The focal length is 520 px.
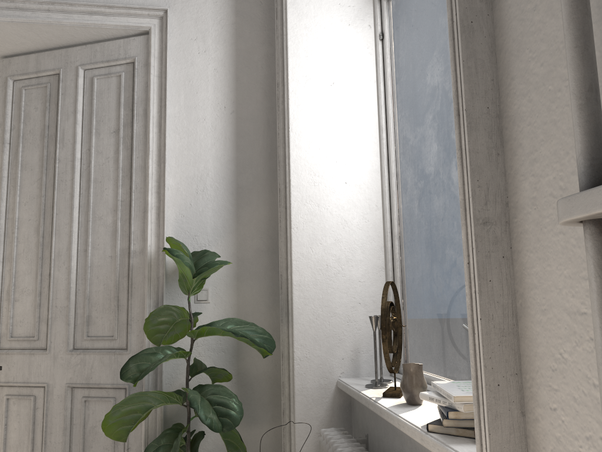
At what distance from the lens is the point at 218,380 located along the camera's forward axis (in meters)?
2.57

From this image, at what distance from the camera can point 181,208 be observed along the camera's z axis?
110 inches

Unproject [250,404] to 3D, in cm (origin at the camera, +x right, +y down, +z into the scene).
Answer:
(-26, 90, 270)

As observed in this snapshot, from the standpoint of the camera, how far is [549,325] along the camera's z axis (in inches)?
20.8

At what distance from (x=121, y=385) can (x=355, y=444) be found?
131 centimetres

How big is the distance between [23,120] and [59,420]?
1.72 meters

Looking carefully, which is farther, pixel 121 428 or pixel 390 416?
pixel 121 428

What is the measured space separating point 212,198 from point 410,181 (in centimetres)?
109

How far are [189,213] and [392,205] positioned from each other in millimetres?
1073

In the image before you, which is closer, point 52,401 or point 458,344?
point 458,344

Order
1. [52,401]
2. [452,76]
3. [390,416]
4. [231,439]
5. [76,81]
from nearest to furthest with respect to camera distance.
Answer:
[452,76]
[390,416]
[231,439]
[52,401]
[76,81]

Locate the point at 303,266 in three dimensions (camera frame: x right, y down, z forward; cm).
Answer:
(1, 17, 247)

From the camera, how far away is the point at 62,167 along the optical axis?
294 centimetres

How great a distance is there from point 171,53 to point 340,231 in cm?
140

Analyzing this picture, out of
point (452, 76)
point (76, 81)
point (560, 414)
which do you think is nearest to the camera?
point (560, 414)

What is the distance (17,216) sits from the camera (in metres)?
3.00

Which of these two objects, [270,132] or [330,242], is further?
[270,132]

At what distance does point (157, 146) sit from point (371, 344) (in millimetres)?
1524

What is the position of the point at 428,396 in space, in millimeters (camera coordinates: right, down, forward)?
(353, 462, 1448)

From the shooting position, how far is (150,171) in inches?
110

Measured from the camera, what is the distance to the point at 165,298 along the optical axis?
2.70 metres

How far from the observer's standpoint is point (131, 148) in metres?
2.87

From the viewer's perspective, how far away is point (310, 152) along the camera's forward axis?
101 inches
